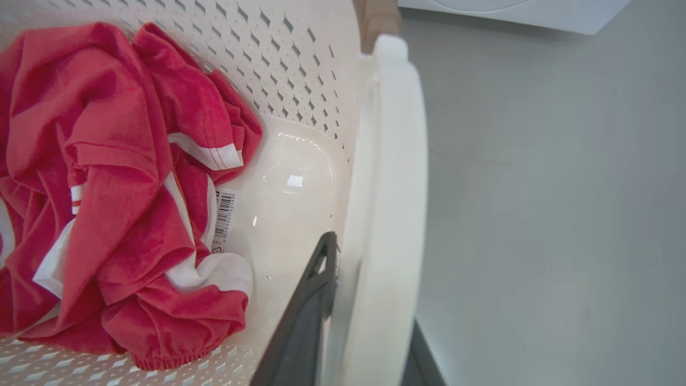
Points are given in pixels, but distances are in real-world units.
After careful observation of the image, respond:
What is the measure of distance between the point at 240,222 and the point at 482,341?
19.2 centimetres

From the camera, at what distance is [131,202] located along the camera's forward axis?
0.480 ft

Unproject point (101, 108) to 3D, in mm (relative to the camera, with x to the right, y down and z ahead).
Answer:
(-135, -58, 143)

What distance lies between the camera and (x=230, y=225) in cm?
19.2

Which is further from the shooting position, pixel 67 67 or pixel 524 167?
pixel 524 167

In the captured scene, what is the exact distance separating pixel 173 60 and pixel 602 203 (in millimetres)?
295

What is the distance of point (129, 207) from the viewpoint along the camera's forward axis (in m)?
0.146

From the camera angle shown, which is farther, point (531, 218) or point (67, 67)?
point (531, 218)

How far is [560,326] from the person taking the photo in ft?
0.575

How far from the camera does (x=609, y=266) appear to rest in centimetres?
17.4

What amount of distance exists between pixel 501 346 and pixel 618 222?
117 millimetres

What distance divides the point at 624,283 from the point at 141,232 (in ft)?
1.021

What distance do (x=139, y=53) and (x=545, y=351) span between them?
31.8cm

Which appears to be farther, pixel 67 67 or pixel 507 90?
pixel 507 90

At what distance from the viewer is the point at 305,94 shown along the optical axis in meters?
0.160

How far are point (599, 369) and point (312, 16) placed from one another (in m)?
0.272

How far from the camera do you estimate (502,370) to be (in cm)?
17.8

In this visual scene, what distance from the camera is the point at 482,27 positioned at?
0.694ft

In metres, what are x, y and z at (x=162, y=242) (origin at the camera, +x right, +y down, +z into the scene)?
(-0.105, 0.017, 0.153)

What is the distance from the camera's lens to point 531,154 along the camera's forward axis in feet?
0.635

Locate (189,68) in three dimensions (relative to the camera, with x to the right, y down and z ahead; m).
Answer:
(-0.092, -0.087, 0.157)
